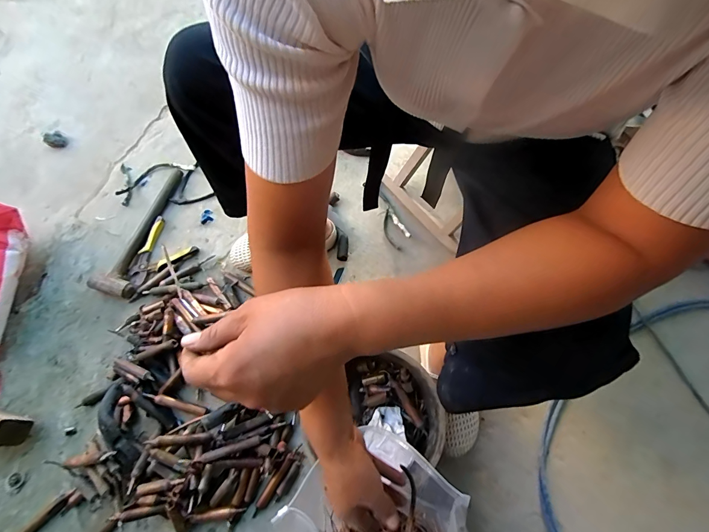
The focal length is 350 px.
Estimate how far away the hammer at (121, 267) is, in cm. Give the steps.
Edges: (182, 171), (92, 289)
Real span across the view ~ 37.2 cm
Span in pixels = sqrt((182 - 92)**2 + (289 - 171)**2) = 148 px
Distance = focal length * real span / span in pixels = 350 * 37.2 / 148 = 88.0 cm
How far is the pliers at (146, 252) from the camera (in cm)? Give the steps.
Edges: (127, 277), (198, 249)
Real span across the view ~ 18.6 cm
Span in pixels = sqrt((198 - 127)**2 + (277 - 249)**2) = 76 px
Distance = focal length * real span / span in pixels = 350 * 18.6 / 76 = 85.7 cm
